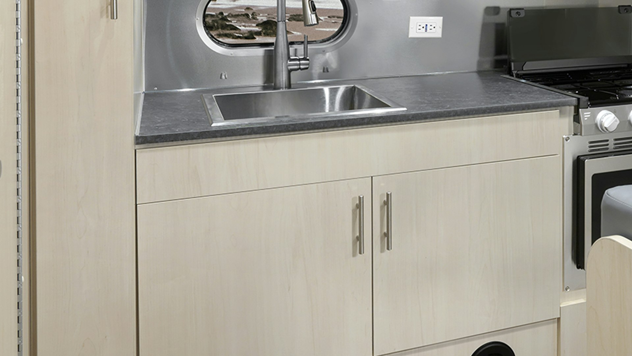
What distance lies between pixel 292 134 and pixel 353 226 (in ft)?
1.06

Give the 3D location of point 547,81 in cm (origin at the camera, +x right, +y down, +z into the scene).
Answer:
(83, -35, 227)

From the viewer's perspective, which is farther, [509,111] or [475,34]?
[475,34]

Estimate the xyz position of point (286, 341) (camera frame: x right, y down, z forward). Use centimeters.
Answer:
(-8, 46, 178)

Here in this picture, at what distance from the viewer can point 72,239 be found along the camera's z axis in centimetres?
150

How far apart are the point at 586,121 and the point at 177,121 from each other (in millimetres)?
1222

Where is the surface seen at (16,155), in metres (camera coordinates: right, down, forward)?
(-0.59, -0.05, 1.25)

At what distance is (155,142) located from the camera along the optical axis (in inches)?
60.4

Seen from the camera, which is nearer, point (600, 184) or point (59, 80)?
point (59, 80)

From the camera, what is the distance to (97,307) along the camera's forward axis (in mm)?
1557

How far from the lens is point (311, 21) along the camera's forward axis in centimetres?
196

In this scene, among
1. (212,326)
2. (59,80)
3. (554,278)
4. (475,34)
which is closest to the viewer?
(59,80)

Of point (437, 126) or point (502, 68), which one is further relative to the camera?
point (502, 68)

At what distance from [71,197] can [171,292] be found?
1.16 ft

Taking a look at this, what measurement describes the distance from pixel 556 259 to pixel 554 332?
257 millimetres

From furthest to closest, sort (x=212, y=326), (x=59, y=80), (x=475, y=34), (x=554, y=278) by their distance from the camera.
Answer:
(x=475, y=34)
(x=554, y=278)
(x=212, y=326)
(x=59, y=80)

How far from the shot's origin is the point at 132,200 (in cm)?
154

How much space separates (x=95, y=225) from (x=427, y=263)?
94 centimetres

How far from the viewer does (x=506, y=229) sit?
194 centimetres

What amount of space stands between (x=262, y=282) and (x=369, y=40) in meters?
1.07

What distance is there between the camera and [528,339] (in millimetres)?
2055

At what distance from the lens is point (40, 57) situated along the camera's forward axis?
1.38 m

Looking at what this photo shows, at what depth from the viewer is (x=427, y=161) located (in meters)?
1.81
